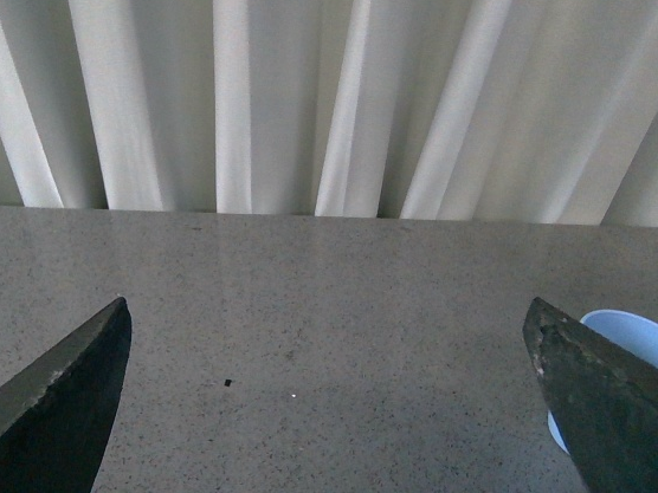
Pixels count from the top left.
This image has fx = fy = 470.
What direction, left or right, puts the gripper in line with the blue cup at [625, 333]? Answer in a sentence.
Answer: In this image, the blue cup at [625, 333] sits on the gripper's right.
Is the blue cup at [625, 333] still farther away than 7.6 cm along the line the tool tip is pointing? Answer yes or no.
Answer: Yes.
